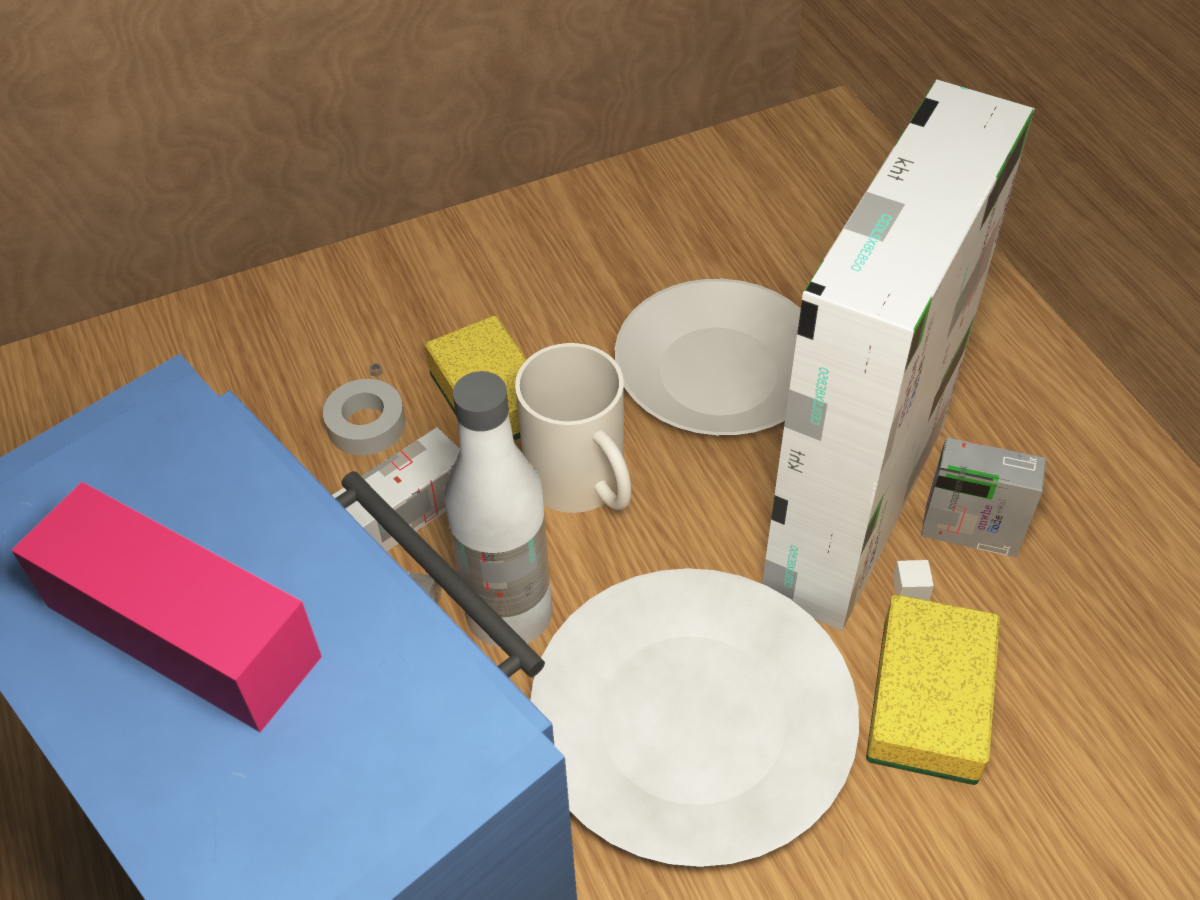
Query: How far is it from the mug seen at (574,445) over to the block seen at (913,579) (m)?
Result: 0.247
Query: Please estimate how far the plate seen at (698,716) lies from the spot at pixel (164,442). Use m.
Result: 0.390
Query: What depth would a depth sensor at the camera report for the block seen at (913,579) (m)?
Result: 0.922
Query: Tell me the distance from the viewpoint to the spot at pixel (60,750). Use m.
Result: 0.572
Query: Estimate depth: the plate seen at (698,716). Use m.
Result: 0.880
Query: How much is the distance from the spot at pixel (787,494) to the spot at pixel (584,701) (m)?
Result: 0.190
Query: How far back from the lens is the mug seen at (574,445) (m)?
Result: 0.926
